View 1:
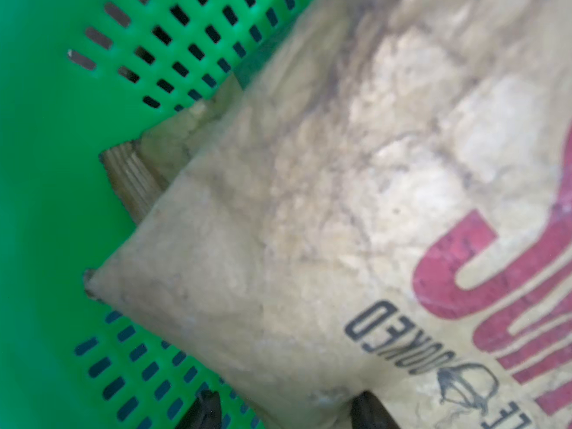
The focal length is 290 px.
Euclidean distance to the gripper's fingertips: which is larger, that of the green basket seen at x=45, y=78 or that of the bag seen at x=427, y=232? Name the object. green basket
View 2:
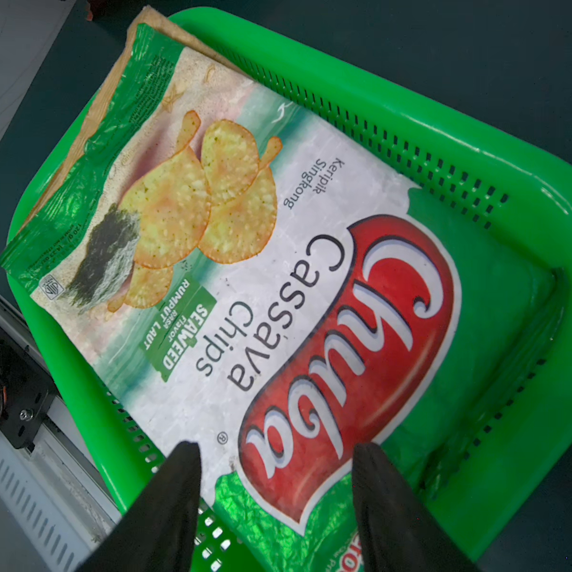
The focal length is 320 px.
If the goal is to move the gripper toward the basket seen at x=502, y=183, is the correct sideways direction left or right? right
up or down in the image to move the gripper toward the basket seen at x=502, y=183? up
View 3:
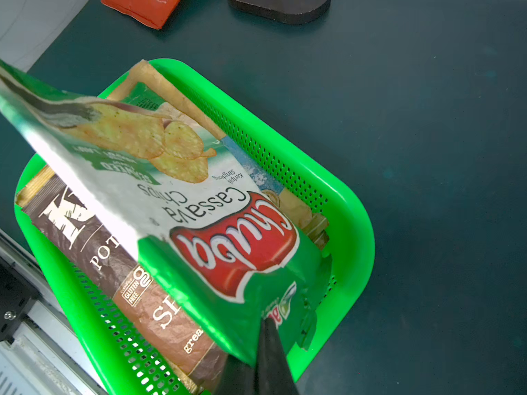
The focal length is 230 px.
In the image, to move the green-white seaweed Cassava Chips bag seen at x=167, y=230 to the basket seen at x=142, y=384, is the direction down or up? down
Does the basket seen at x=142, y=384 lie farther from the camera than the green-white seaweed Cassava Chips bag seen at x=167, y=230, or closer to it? farther
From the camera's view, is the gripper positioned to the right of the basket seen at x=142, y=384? Yes
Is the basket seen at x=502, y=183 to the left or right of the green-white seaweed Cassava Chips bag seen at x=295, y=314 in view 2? right
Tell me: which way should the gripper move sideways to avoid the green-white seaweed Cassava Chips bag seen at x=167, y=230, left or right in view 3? right
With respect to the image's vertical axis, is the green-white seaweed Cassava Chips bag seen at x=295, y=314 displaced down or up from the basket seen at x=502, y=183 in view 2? down
